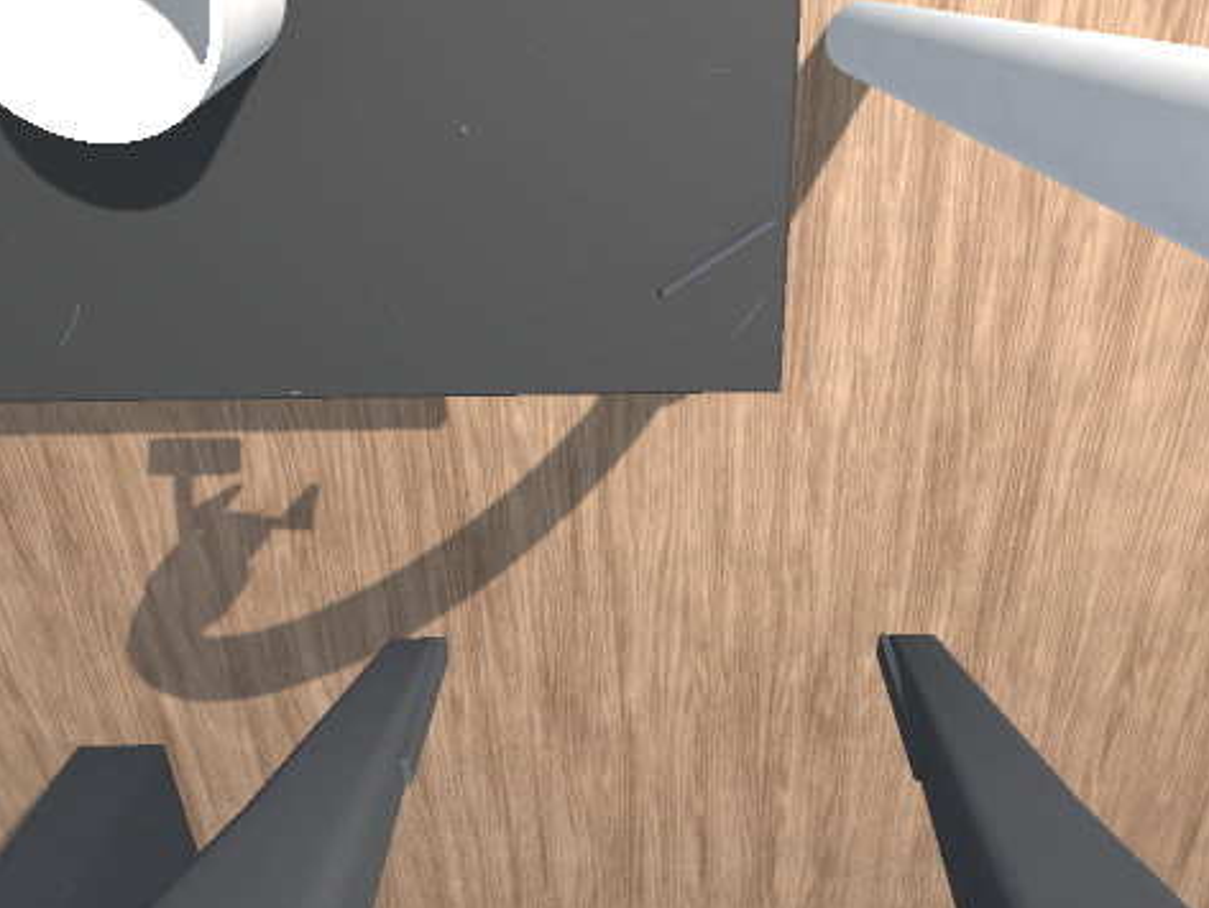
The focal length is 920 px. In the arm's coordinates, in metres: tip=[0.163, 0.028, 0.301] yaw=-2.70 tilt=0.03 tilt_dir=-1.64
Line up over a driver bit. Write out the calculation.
Driver bit: pixel (716, 257)
Spot straight below the gripper: (651, 223)
Gap right in the picture ≈ 0.024 m
Gap up in the picture ≈ -0.012 m
Picture right, in the arm's axes = (cos(yaw), sin(yaw)) = (cos(-2.70), sin(-2.70)) = (-0.904, -0.427)
Picture up, in the arm's axes = (-sin(yaw), cos(yaw)) = (0.427, -0.904)
Move = gap right × picture right + gap up × picture up = 0.024 × (-0.904, -0.427) + (-0.012) × (0.427, -0.904) = (-0.027, 0.001) m
Target = tip + move = (0.163, 0.028) + (-0.027, 0.001) = (0.136, 0.029) m
Distance to move = √((-0.027)² + 0.001²) = 0.027 m
Lined up before moving (within 0.02 m)? 0.027 ≥ 0.02, so no
